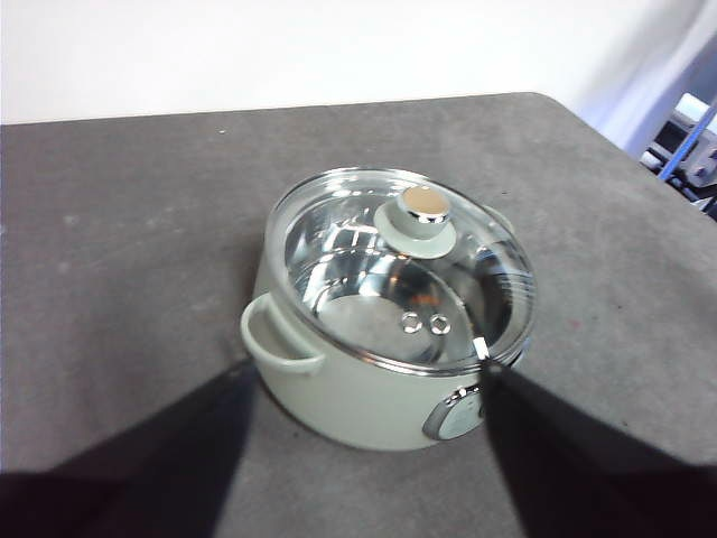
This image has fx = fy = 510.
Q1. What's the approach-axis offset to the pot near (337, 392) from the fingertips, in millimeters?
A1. 207mm forward.

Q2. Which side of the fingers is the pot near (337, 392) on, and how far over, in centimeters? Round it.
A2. 2cm to the left.

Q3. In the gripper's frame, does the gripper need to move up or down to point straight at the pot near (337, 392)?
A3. Down.

